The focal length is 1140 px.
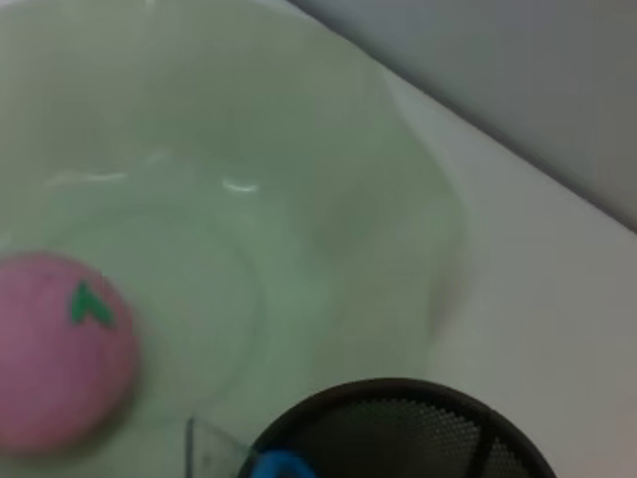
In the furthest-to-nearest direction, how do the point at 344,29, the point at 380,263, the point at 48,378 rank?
the point at 344,29 → the point at 380,263 → the point at 48,378

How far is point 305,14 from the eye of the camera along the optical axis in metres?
0.493

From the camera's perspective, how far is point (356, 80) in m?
0.408

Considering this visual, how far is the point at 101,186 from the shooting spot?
1.438ft

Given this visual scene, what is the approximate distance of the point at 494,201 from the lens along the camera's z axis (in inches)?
17.27

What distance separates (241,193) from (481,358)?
0.109 meters

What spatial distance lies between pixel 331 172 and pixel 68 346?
12.2 cm

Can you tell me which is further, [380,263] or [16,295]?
[380,263]

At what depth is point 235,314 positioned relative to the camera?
411 mm

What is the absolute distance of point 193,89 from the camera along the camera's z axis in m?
0.429

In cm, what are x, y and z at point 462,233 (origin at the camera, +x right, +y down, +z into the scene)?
(4.8, -0.2, 38.8)

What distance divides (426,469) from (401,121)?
14.0cm

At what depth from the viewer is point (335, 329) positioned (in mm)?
401

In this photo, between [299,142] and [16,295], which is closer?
[16,295]

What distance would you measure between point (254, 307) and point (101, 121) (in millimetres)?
94

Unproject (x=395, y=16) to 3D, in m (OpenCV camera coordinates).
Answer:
(0.030, -0.086, 0.454)

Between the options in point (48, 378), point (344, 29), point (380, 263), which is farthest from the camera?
point (344, 29)

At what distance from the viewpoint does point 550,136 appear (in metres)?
0.434

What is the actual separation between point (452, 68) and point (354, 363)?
0.432ft

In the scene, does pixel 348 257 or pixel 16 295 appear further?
pixel 348 257

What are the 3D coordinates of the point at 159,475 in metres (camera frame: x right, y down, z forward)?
(-0.053, 0.079, 0.378)

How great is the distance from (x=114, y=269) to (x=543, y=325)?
0.158 m

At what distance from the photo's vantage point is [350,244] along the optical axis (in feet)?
1.352
